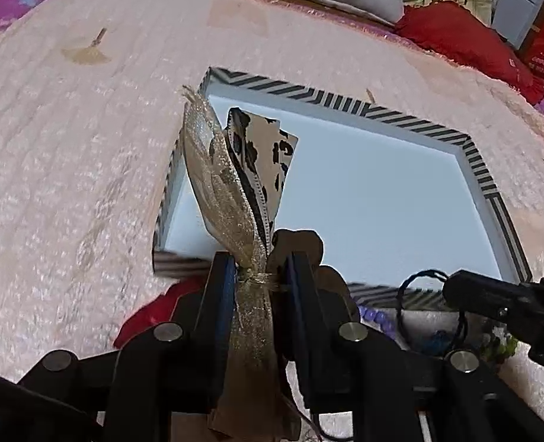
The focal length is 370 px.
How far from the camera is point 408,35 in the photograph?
754mm

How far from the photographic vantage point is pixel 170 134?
0.33 metres

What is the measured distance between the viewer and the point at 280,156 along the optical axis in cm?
14.2

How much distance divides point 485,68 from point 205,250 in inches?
30.03

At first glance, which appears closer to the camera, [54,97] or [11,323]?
[11,323]

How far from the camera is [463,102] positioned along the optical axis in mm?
552

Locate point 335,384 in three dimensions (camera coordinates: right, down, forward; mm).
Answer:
(14, 35, 72)

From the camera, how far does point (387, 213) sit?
1.097 feet

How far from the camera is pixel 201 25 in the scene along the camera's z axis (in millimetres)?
486

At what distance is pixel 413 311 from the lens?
0.900 ft

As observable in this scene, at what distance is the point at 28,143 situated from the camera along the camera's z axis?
275mm

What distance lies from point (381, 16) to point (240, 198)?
3.108 feet

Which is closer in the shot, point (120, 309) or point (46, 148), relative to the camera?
point (120, 309)

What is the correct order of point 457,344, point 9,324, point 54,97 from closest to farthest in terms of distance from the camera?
1. point 9,324
2. point 457,344
3. point 54,97

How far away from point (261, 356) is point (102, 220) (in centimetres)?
19.4

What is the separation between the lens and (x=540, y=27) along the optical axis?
1019mm

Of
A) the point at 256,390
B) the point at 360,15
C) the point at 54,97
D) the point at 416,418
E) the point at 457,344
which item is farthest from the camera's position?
the point at 360,15

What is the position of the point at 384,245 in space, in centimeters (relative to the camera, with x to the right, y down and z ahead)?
(9.9, 2.3, 31.0)

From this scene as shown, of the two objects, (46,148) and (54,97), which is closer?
(46,148)

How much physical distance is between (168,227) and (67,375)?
20.0 cm

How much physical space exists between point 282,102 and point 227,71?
0.226ft

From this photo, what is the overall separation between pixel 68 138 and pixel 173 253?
17.4 cm

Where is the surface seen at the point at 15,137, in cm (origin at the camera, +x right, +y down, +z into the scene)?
(-24.2, -7.0, 27.3)
